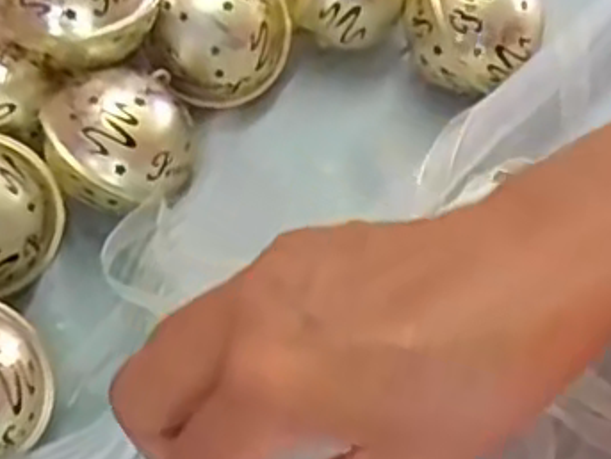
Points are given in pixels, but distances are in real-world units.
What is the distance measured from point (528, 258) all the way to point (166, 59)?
202 millimetres

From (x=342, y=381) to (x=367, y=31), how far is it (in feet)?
0.666

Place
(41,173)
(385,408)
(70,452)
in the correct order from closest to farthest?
(385,408) < (70,452) < (41,173)

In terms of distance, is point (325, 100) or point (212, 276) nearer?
point (212, 276)

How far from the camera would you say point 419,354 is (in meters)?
0.236

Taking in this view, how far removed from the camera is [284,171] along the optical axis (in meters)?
0.396

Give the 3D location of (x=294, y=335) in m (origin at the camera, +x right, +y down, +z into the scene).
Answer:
(-0.002, 0.025, 0.238)

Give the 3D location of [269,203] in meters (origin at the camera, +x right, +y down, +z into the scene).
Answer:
(-0.013, -0.010, 0.387)

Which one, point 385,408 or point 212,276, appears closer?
point 385,408

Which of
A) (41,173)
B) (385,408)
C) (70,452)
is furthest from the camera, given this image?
(41,173)

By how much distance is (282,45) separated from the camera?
0.415 m

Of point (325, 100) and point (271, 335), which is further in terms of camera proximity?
point (325, 100)

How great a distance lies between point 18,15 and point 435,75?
156 mm

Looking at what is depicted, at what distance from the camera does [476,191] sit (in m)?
0.355

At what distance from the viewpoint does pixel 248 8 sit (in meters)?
0.393

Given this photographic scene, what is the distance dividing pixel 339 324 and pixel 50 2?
186 millimetres

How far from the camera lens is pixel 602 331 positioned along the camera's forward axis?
24.0 cm

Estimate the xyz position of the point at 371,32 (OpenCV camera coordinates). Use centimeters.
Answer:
(2.7, -7.9, 40.2)

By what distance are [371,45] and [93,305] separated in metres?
0.154

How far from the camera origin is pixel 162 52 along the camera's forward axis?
1.302 ft

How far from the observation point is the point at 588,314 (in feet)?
0.786

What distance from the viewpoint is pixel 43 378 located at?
333 mm

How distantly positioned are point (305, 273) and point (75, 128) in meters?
0.142
